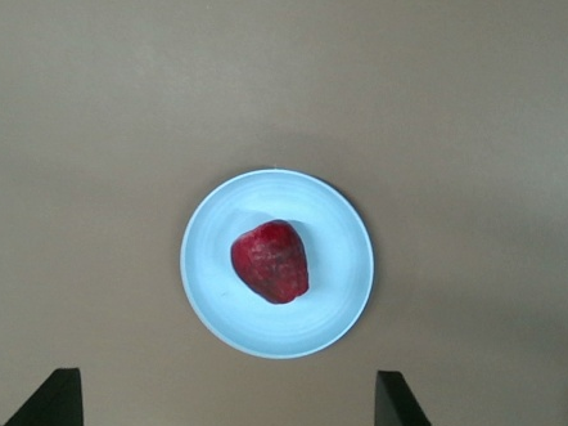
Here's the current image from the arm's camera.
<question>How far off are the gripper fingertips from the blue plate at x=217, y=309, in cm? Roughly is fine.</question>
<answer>That's about 38cm.</answer>
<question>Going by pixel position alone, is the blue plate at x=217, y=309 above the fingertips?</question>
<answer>Yes.</answer>
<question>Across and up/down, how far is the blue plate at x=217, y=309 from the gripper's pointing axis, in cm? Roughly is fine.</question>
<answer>Move 4cm to the left and 8cm down.</answer>
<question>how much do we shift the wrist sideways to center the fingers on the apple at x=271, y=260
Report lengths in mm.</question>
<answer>21mm to the right.</answer>
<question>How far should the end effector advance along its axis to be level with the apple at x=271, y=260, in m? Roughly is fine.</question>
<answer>Something like 0.30m.</answer>
